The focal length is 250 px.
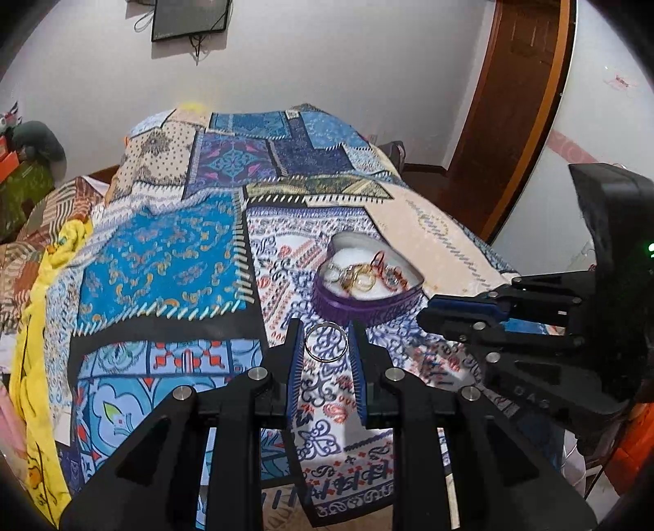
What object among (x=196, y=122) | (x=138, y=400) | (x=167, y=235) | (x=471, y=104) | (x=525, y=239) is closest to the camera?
(x=138, y=400)

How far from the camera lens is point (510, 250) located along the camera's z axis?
41.36 inches

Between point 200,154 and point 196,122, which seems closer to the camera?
point 200,154

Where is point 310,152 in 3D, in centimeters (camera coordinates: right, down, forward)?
(-4.7, -30.5, 64.9)

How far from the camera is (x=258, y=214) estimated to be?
0.978 feet

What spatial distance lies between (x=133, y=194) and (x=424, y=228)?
1.753ft

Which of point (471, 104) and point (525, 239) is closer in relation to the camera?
point (525, 239)

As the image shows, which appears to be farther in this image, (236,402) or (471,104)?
(471,104)

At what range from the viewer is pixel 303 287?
0.233m

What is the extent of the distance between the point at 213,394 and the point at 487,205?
210.3 cm

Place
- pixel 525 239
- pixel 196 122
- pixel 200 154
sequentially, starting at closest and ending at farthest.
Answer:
pixel 200 154, pixel 196 122, pixel 525 239

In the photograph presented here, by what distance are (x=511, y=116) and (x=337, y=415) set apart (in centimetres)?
208.1

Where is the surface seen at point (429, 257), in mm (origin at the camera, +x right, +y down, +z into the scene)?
(133, -7, 312)

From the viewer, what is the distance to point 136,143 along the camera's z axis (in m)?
0.451

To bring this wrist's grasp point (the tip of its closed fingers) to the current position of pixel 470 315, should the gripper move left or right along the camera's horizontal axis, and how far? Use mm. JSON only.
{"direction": "right", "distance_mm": 87}

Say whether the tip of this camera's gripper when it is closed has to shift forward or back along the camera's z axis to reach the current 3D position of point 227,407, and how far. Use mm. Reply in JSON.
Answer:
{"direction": "back", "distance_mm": 68}

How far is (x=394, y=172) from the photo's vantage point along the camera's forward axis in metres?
0.721

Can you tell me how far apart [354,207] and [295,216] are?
9.4 centimetres

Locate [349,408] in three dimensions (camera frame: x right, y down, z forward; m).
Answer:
(0.015, 0.104, 0.157)

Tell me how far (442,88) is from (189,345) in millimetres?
2194

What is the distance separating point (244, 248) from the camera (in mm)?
261

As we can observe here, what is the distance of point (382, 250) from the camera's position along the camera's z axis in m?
0.252

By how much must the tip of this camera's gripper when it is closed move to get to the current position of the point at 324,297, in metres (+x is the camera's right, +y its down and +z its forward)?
(-0.002, -0.007, 0.068)

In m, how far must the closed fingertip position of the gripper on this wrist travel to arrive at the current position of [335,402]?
0.072

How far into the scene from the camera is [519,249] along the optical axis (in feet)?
3.237

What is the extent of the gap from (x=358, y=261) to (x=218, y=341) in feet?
0.485

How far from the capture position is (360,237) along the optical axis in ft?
0.869
